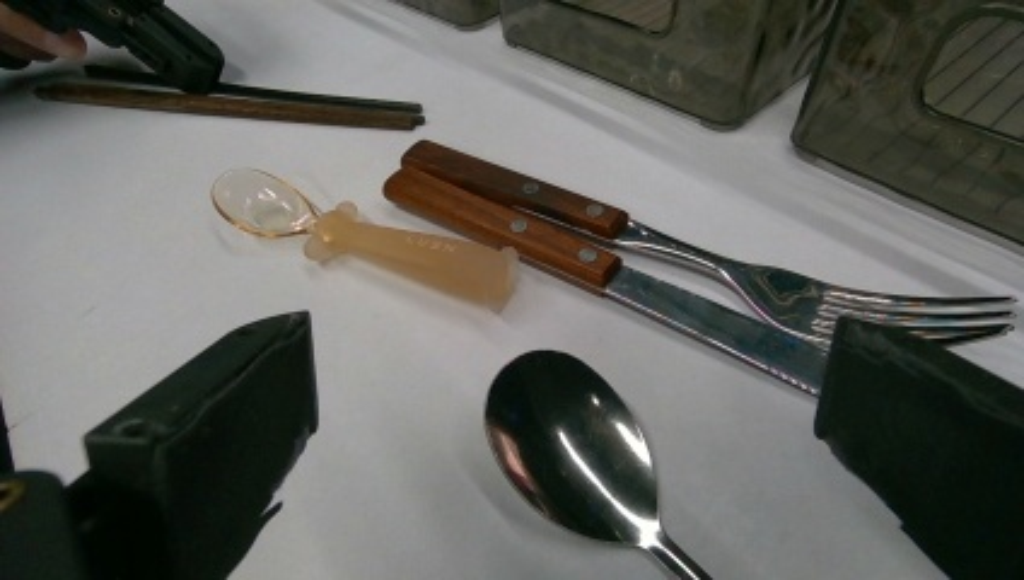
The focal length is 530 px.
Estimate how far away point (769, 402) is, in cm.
13.9
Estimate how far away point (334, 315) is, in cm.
17.7
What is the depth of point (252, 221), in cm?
20.7
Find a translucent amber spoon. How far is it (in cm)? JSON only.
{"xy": [467, 269], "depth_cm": 16.9}
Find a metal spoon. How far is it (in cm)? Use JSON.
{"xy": [563, 428], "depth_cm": 12.5}
